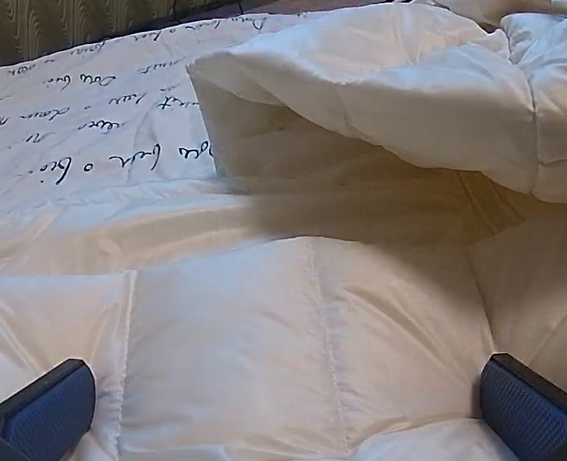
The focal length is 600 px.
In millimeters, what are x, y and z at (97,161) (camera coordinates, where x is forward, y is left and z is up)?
(330, 106, 39)

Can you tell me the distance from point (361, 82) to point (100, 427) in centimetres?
10.0

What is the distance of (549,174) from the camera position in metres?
0.124

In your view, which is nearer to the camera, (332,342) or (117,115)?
(332,342)

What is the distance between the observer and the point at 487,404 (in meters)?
0.123

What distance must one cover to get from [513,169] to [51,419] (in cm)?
11.1

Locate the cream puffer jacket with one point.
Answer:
(295, 330)

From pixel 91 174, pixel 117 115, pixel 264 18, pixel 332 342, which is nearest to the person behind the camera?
pixel 332 342

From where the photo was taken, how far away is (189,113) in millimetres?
368

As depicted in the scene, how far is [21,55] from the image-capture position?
0.773 meters

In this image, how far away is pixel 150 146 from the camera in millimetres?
335

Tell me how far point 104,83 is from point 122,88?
0.032 metres

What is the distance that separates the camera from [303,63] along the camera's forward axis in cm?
15.6

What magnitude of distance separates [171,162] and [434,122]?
199mm

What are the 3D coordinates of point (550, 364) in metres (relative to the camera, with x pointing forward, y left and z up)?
(0.129, -0.062, -0.032)

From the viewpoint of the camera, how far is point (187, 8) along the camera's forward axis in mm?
932

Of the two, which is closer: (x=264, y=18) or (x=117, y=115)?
(x=117, y=115)

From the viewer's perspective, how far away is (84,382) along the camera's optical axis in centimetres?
12.3
